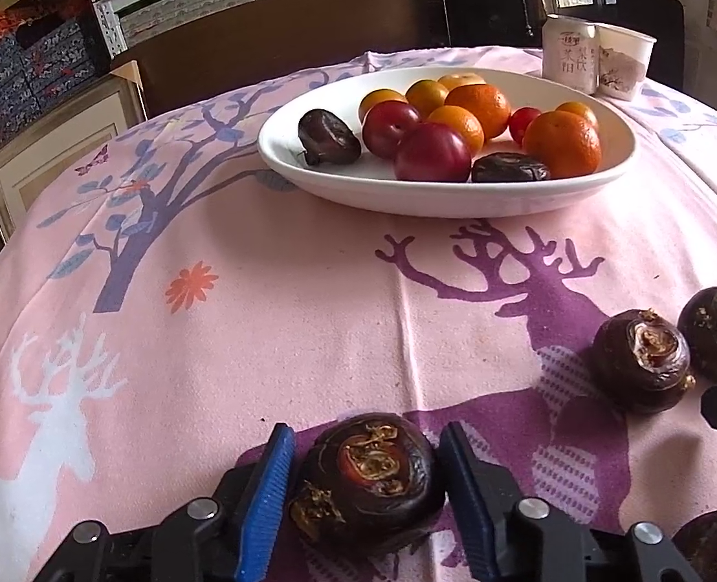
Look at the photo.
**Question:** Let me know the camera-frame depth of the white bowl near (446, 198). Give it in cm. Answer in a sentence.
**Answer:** The white bowl near (446, 198) appears at a camera distance of 16.4 centimeters.

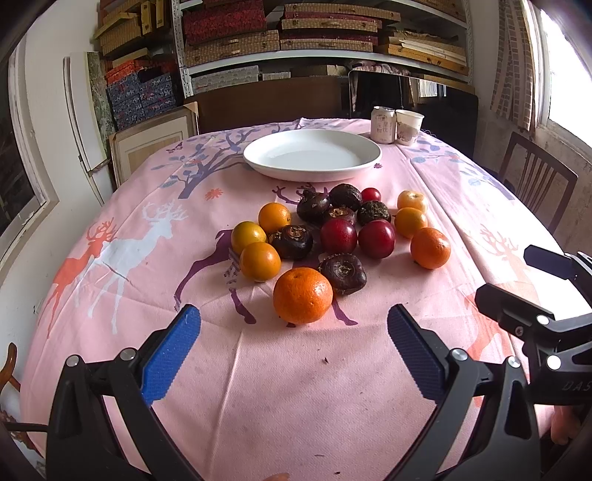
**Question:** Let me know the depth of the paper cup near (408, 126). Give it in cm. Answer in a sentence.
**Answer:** The paper cup near (408, 126) appears at a camera distance of 44.9 centimeters.

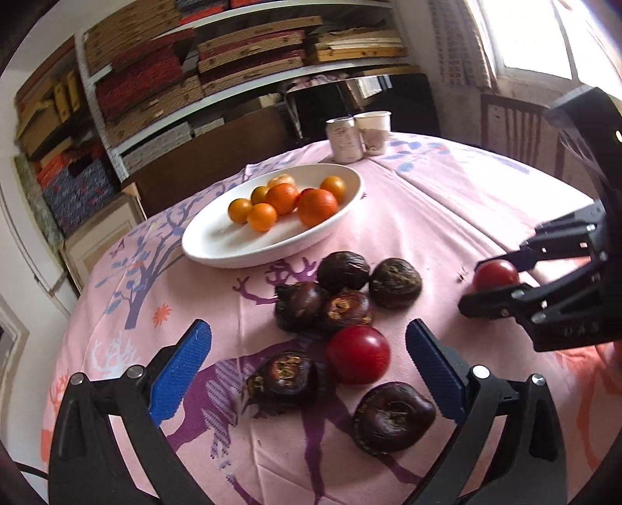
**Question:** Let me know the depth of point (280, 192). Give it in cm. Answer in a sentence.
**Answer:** Point (280, 192) appears at a camera distance of 29.9 centimeters.

